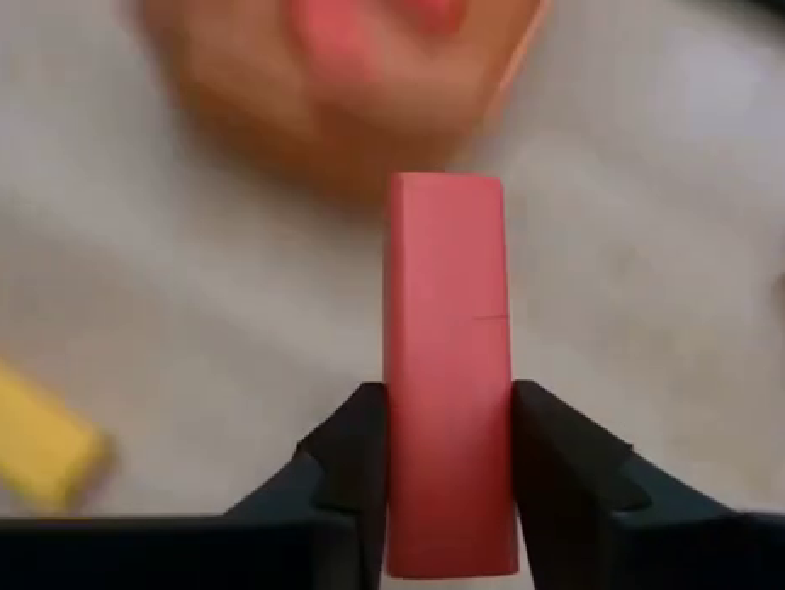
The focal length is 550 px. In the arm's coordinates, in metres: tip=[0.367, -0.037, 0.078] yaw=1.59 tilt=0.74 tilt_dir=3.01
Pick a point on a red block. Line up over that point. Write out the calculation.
Red block: at (447, 340)
Going straight down, the gripper lands at: (449, 402)
Gap right in the picture ≈ -0.004 m
Gap up in the picture ≈ 0.007 m
Picture right, in the arm's axes = (cos(yaw), sin(yaw)) = (cos(1.59), sin(1.59)) = (-0.019, 1.000)
Picture up, in the arm's axes = (-sin(yaw), cos(yaw)) = (-1.000, -0.019)
Move = gap right * picture right + gap up * picture up = -0.004 * (-0.019, 1.000) + 0.007 * (-1.000, -0.019) = (-0.007, -0.004) m
Target = tip + move = (0.367, -0.037) + (-0.007, -0.004) = (0.360, -0.041) m
Length of the move = sqrt((-0.007)^2 + (-0.004)^2) = 0.008 m
Already lined up (within 0.02 m)? 0.008 < 0.02, so yes
